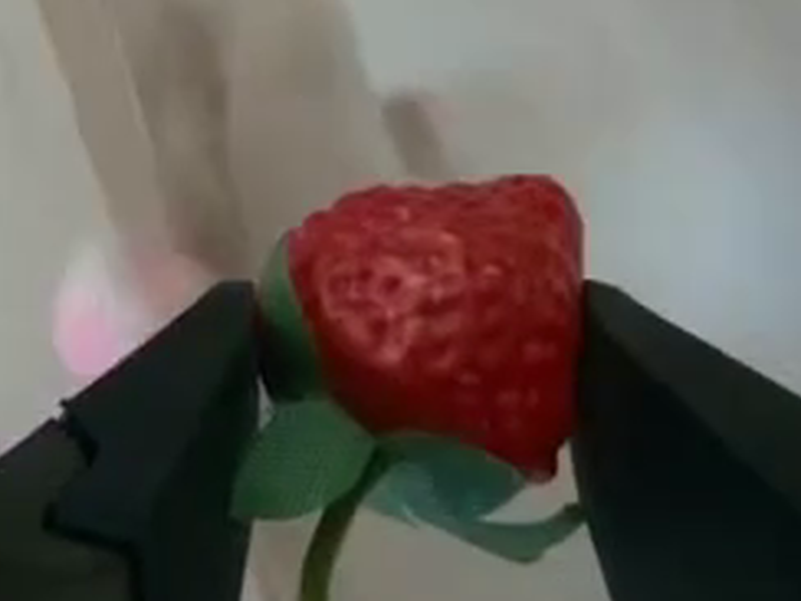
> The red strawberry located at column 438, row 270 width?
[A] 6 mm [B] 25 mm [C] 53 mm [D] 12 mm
[B] 25 mm
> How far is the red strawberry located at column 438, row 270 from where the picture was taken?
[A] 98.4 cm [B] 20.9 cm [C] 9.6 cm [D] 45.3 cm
[C] 9.6 cm
